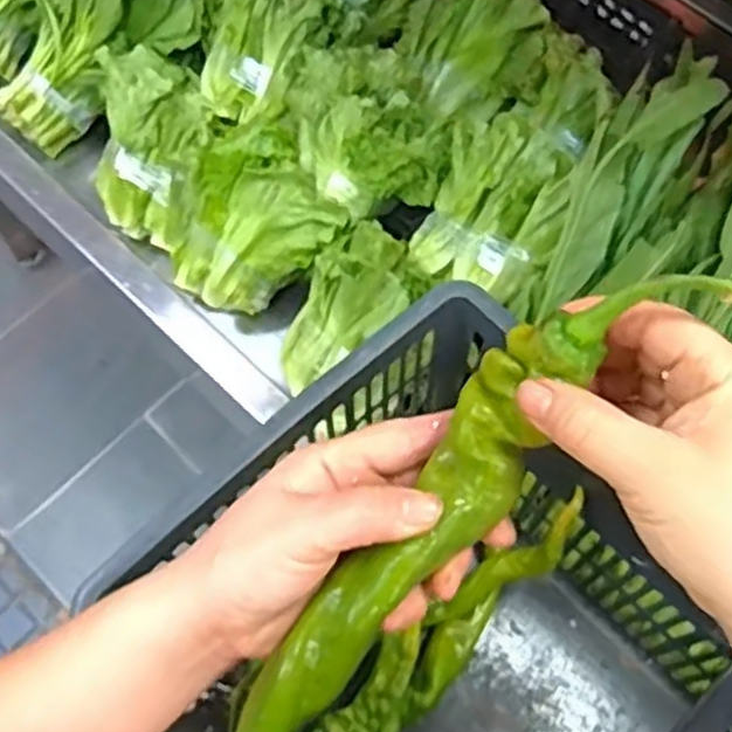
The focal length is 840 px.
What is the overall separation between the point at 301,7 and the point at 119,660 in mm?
621

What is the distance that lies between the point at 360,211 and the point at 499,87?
0.850ft

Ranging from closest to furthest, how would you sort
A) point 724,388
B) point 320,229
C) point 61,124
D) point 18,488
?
1. point 724,388
2. point 320,229
3. point 61,124
4. point 18,488

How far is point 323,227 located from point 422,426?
43.2 centimetres

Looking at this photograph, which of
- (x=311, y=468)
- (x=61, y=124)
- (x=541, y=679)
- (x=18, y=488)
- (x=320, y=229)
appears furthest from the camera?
(x=18, y=488)

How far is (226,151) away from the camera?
73.8cm

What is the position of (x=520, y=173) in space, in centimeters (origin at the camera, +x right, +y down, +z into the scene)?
(13.2, -16.1, 69.7)

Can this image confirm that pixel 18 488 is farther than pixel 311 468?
Yes

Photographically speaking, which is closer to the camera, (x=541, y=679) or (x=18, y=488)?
(x=541, y=679)

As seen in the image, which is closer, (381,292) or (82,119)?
(381,292)

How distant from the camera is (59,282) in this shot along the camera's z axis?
1.604 m

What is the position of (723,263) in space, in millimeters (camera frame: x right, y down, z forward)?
(280, -80, 641)

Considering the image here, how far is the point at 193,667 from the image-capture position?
33.7 cm

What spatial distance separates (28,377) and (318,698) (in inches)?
53.84

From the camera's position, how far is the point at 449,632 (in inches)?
25.89

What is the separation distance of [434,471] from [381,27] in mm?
730

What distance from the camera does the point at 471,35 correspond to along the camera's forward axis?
878mm

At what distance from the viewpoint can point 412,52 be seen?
2.951 ft

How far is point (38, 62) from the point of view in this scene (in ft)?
2.856

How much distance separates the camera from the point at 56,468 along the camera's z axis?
1.504 meters

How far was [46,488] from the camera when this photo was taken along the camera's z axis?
1.489 meters

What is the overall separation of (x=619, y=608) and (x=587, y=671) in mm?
58

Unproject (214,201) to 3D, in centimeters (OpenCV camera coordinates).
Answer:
(-13.4, -14.8, 76.3)
